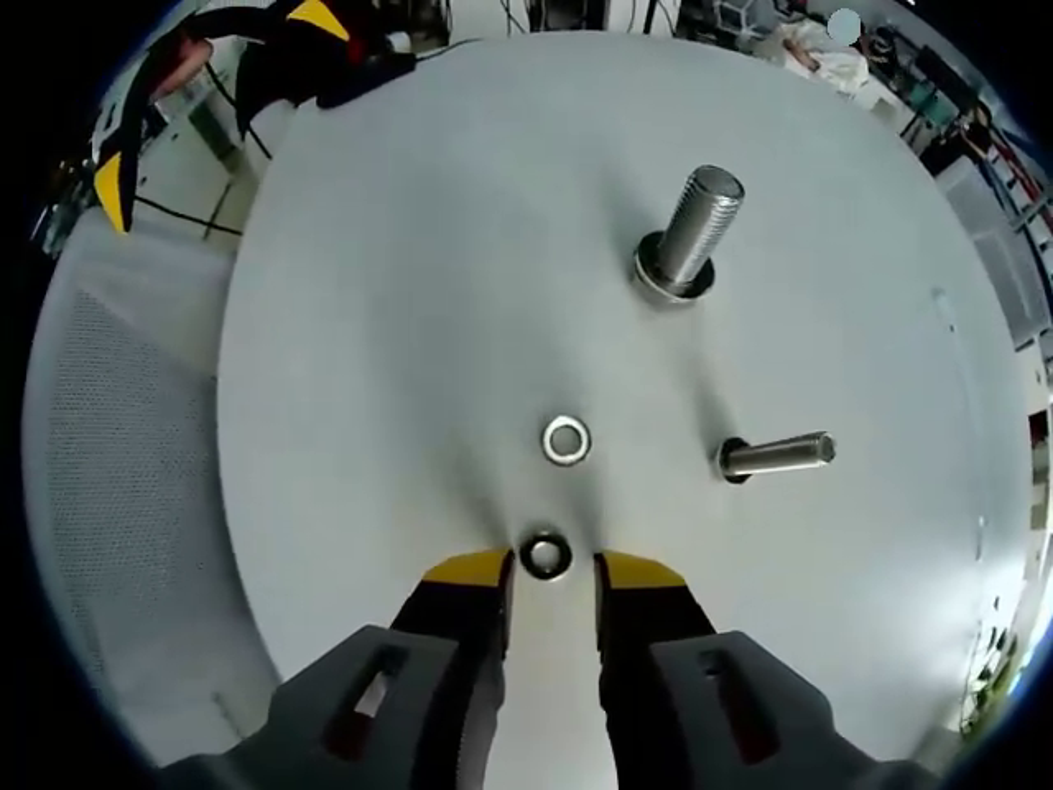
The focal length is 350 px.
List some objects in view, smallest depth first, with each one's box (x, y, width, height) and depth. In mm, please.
large silver bolt: [717, 431, 119, 53], 113 mm
large silver bolt: [635, 165, 110, 138], 120 mm
silver metal ring: [518, 530, 55, 51], 121 mm
silver metal ring: [541, 415, 50, 51], 133 mm

